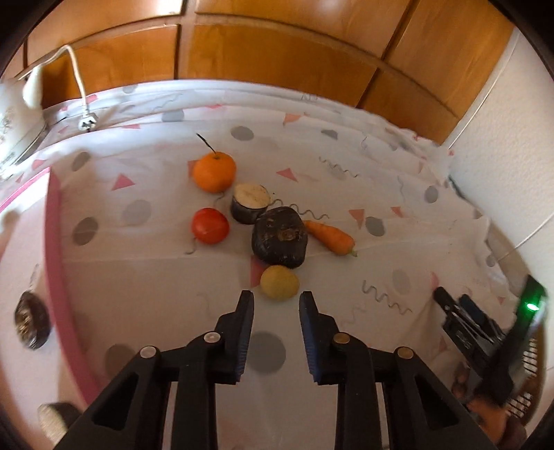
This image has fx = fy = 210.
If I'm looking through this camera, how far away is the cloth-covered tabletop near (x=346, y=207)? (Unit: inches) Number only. 9.2
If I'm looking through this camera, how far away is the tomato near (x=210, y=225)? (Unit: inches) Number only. 6.0
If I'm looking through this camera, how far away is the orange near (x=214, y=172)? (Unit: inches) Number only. 6.9
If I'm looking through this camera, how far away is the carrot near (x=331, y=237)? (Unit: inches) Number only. 7.4
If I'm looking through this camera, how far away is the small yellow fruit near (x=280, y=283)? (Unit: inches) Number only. 5.8
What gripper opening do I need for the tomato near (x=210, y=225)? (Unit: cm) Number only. 2.9
